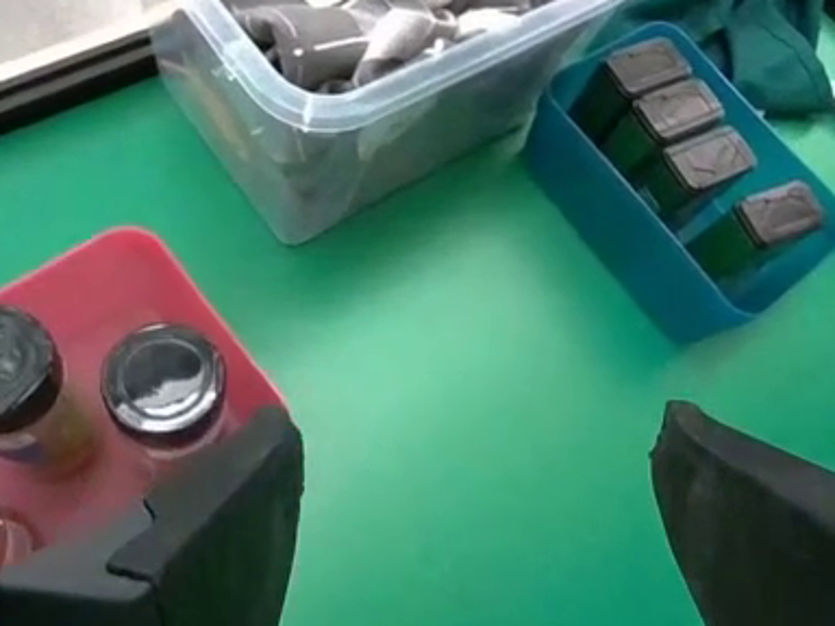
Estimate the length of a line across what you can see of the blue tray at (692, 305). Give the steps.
Actual size ≈ 13.9 cm
Opposite edges: (596, 251), (753, 110)
Apparent size = sqrt((753 - 596)^2 + (251 - 110)^2) = 211 px
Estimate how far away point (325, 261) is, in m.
0.414
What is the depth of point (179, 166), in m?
0.414
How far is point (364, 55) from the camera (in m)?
0.289
